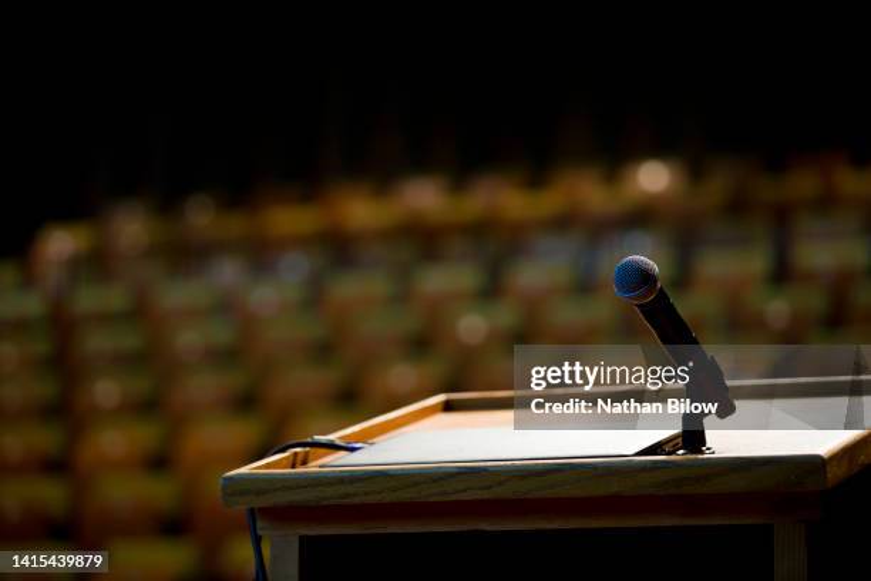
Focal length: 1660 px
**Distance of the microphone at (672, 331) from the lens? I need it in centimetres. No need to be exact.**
Roughly 137cm from the viewpoint.

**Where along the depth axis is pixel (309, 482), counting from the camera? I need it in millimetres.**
Its depth is about 1347mm.

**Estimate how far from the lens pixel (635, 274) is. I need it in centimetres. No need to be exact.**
I'd estimate 133cm.

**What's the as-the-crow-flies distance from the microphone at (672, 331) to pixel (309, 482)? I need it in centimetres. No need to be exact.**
The distance is about 32cm.

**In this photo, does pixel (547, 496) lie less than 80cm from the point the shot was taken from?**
no

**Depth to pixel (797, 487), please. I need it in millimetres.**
I'd say 1257mm.

